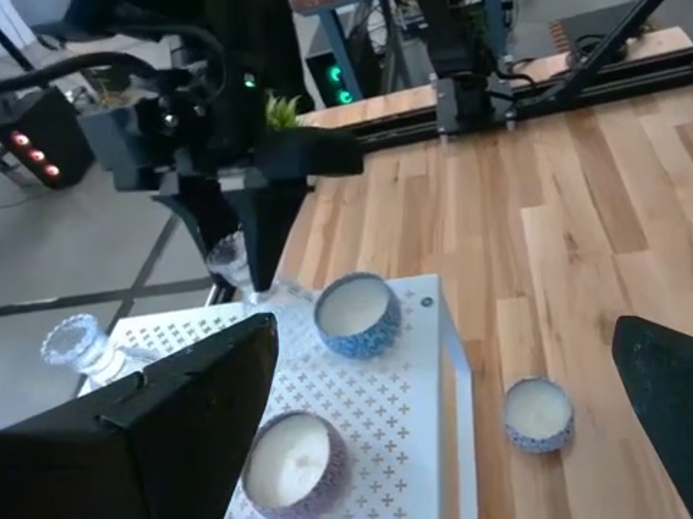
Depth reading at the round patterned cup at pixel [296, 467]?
approx. 10.5 inches
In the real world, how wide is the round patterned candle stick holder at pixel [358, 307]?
approx. 2.4 inches
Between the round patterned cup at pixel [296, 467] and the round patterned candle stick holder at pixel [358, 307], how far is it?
approx. 4.4 inches
